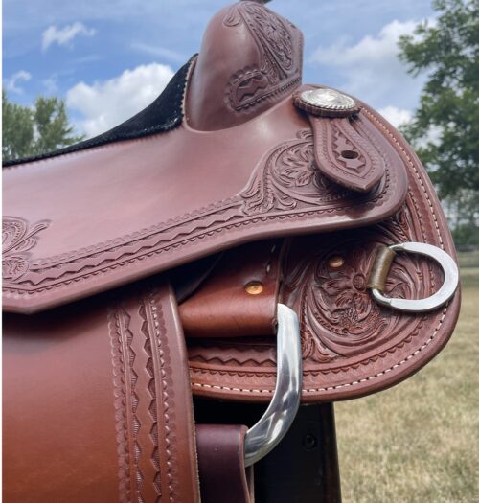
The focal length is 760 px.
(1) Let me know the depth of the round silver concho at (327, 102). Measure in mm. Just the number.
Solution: 504
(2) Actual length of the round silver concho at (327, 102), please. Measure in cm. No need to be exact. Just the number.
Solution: 4
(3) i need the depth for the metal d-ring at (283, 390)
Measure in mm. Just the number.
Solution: 401
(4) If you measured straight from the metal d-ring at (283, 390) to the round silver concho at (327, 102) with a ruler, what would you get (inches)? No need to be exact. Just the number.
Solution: 8
